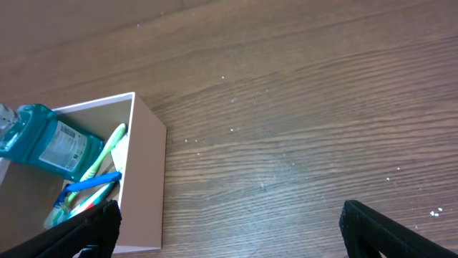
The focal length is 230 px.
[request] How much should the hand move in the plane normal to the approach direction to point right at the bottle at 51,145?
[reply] Left: 235 mm, down: 78 mm.
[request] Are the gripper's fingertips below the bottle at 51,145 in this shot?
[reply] Yes.
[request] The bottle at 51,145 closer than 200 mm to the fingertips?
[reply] No.
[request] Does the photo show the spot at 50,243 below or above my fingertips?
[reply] Below.
